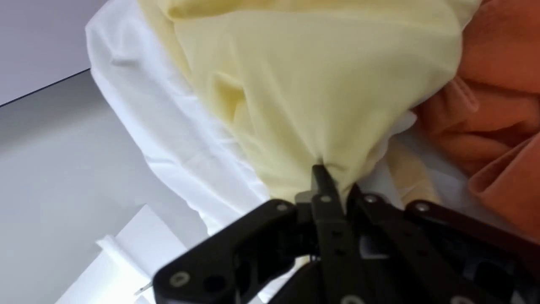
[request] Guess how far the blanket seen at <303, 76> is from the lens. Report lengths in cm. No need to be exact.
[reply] 17
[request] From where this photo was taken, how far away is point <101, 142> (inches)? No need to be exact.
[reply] 34
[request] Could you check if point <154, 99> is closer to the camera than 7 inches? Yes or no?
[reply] No.
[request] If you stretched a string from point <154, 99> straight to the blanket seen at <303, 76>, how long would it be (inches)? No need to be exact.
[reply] 10
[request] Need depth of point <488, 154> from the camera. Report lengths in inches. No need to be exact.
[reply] 11
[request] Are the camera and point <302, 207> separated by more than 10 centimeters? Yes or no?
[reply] Yes.
